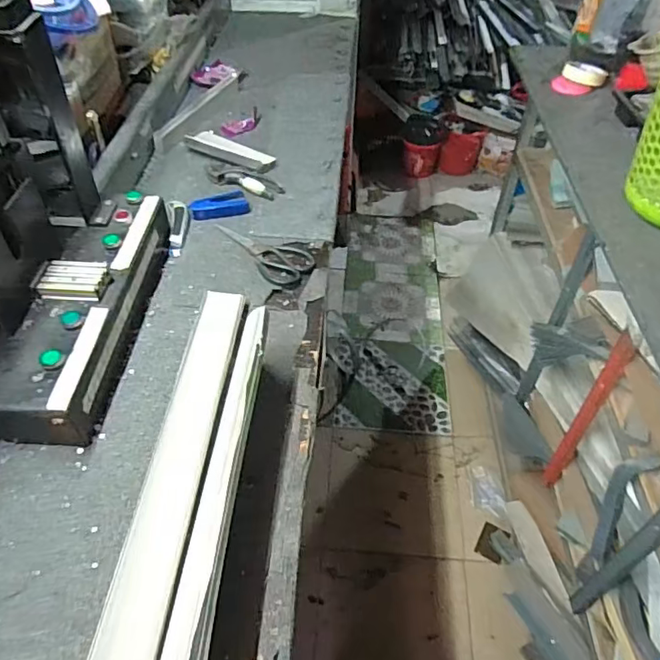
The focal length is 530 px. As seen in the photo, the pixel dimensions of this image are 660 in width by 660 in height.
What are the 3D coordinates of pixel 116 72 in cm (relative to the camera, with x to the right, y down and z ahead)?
(-47.8, -57.7, 117.7)

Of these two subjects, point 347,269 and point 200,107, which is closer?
point 200,107

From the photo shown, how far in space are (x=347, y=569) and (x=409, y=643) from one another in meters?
0.235

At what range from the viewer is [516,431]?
127.3cm

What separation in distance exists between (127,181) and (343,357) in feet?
3.619

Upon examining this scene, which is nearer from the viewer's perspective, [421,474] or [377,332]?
[421,474]

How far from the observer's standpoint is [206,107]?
1293 millimetres

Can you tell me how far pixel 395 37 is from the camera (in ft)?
8.015

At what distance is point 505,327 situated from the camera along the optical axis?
1434 millimetres

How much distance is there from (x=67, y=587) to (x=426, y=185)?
7.909ft

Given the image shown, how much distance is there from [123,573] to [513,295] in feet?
3.981

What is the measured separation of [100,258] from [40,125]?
0.204 m

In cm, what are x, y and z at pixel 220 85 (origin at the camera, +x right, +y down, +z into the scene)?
(-28.1, -62.8, 134.8)

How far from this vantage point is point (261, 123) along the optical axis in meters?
1.259

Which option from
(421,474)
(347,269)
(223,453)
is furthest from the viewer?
(347,269)

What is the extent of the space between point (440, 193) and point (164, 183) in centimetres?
177.9

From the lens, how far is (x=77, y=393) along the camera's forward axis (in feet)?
2.170

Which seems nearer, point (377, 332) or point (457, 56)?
point (377, 332)

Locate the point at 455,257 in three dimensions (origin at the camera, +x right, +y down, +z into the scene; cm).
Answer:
(56.7, -33.1, 238.6)

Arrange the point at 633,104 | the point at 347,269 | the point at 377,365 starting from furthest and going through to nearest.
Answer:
the point at 347,269 > the point at 377,365 > the point at 633,104

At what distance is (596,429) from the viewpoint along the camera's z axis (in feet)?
3.466

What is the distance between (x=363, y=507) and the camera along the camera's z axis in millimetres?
1558

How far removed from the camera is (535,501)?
141.1 cm
